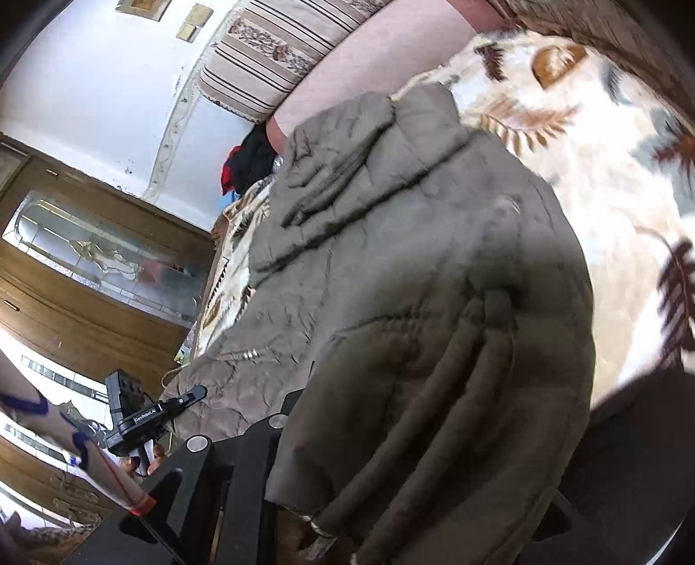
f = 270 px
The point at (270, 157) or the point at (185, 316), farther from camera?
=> point at (185, 316)
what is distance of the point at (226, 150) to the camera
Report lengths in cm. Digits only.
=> 105.5
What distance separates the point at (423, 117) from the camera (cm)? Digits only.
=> 29.8
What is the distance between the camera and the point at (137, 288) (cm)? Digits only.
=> 108.3
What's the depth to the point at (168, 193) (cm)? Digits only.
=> 127.7
